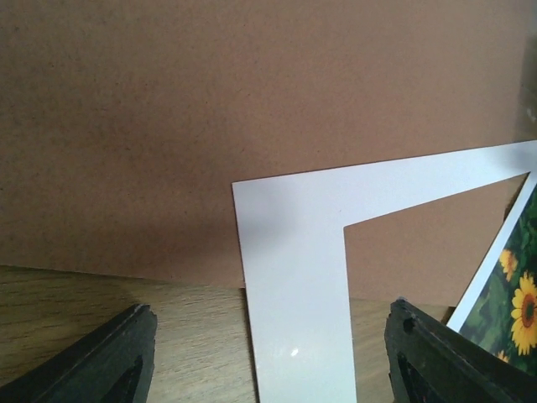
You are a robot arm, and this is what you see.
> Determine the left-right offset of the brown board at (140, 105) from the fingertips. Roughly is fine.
37 mm left
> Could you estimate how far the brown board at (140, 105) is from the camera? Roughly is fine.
94 mm
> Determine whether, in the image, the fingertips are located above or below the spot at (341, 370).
above
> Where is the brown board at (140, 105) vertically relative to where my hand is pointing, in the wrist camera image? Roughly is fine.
57 mm up
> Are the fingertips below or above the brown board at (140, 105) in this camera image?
below
